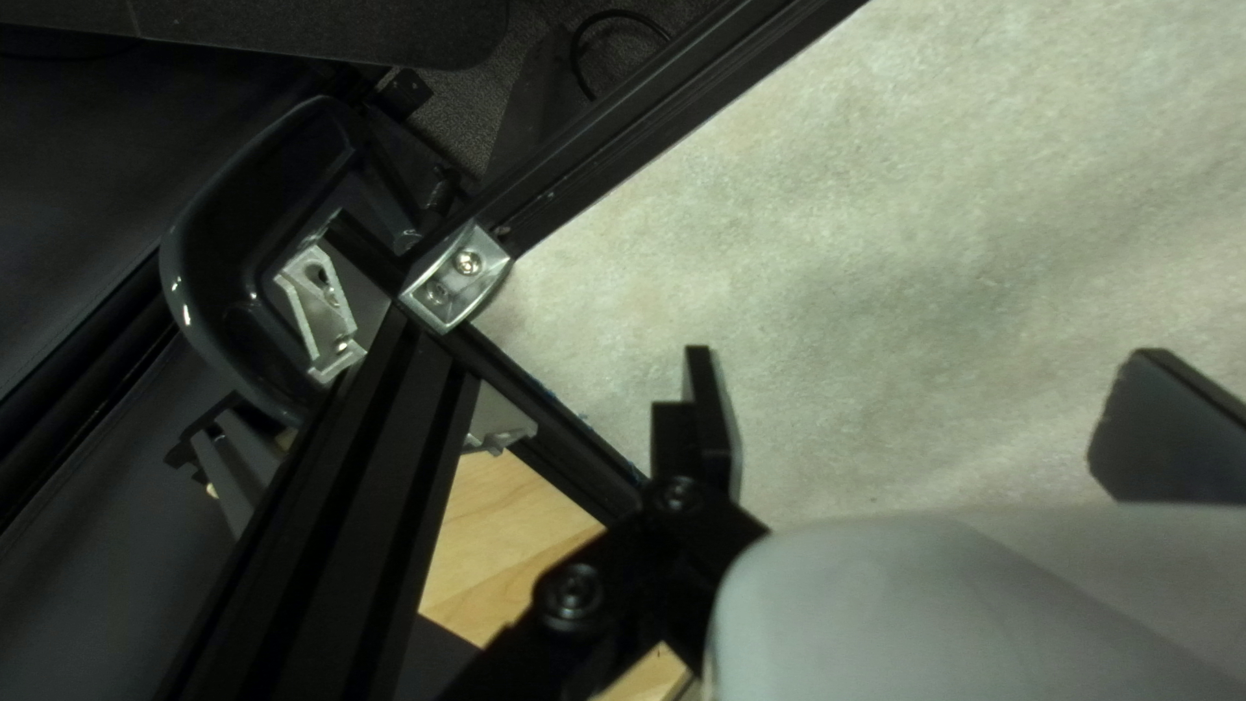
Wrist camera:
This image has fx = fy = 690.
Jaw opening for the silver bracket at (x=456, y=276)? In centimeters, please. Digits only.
2.3
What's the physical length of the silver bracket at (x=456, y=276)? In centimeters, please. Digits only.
3.4
